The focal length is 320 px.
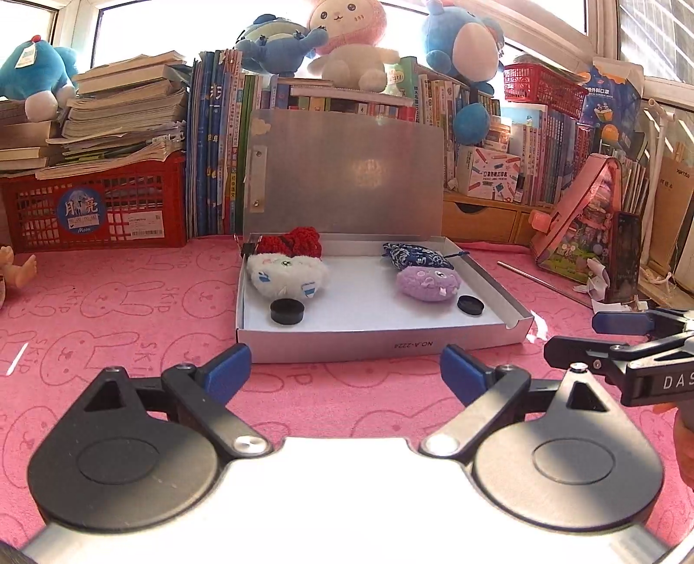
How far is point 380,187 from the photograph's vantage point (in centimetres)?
50.1

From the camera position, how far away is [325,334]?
25.4cm

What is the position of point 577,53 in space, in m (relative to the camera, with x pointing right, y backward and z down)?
(0.681, -0.599, -0.647)

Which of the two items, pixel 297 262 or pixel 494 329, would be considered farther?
pixel 297 262

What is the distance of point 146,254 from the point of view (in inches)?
16.38

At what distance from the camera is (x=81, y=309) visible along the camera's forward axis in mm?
275

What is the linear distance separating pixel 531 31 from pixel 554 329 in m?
0.782

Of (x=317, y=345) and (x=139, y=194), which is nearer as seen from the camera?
(x=317, y=345)

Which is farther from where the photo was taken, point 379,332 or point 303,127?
point 303,127

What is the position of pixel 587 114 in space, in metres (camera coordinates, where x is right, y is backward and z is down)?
(0.654, -0.622, -0.431)

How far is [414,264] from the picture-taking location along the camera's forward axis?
0.398 m

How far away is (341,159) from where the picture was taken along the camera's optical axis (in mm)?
482

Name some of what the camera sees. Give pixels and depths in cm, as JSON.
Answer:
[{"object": "blue pouch", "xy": [417, 256], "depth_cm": 41.0}, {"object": "white plush", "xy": [286, 273], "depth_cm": 32.8}, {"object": "pink tabletop", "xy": [130, 304], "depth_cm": 30.4}, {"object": "open box", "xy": [382, 345], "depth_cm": 27.3}, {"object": "purple plush", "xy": [427, 282], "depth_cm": 35.5}, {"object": "books", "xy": [217, 143], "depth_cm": 42.6}]

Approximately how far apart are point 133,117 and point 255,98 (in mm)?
189

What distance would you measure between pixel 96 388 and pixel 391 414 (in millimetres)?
205

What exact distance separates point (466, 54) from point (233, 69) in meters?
0.432

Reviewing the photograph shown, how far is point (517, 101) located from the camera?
1.995 ft

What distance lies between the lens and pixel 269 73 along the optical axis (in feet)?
1.511
